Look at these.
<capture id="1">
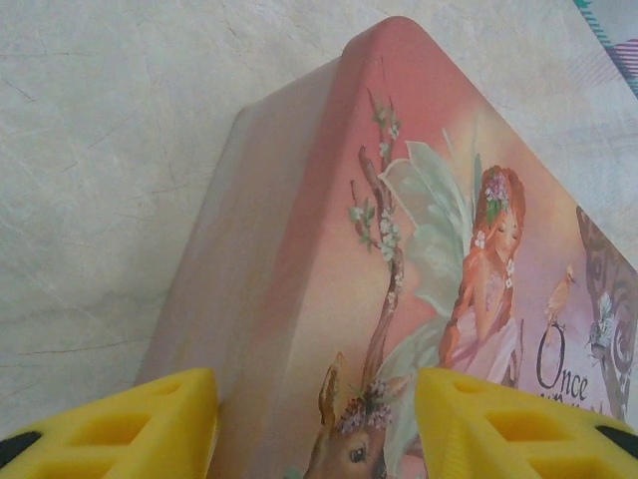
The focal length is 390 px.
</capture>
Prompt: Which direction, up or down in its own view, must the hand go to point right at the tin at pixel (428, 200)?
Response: Up.

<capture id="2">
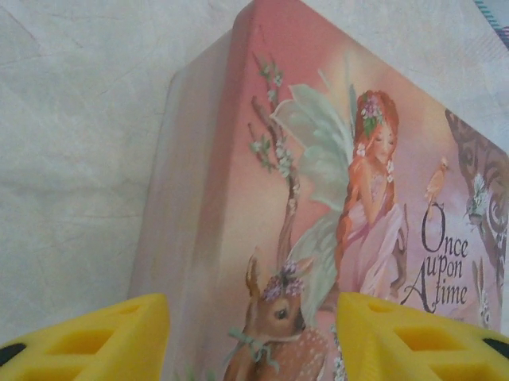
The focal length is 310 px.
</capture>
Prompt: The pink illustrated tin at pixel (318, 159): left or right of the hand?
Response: Right.

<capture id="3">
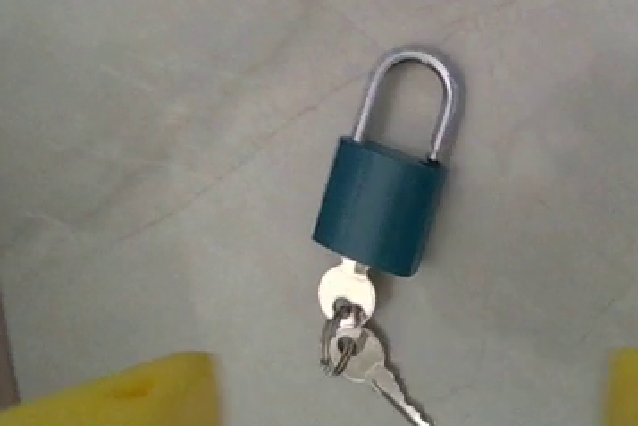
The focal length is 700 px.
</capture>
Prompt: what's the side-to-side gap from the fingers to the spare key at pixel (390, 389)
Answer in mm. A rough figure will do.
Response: 4 mm left.

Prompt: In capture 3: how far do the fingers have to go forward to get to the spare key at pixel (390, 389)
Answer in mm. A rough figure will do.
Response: Roughly 50 mm.

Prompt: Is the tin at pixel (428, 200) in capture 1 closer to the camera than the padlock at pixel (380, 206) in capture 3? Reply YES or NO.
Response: YES.

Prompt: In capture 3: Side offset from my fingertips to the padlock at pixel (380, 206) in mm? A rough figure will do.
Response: 6 mm left.

